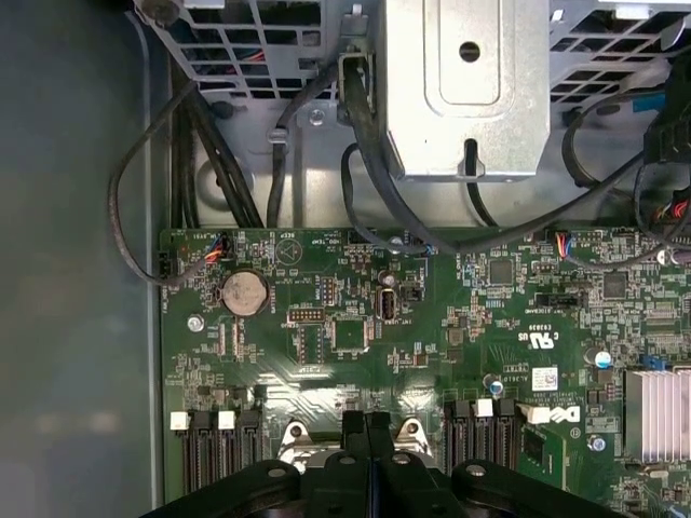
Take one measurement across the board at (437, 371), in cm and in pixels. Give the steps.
Actual size ≈ 22.6 cm
Edges: (162, 367), (624, 374)
Size in pixels = √((624 - 162)² + (374 - 367)²) = 462 px
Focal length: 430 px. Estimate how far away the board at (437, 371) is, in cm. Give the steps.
Depth = focal length · actual size / size in pixels = 430 · 22.6 / 462 = 21.0 cm
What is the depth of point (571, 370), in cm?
21.0
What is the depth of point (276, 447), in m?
0.203
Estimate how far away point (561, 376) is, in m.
0.210
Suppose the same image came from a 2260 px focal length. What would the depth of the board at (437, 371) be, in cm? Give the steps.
Depth = focal length · actual size / size in pixels = 2260 · 22.6 / 462 = 110.6 cm
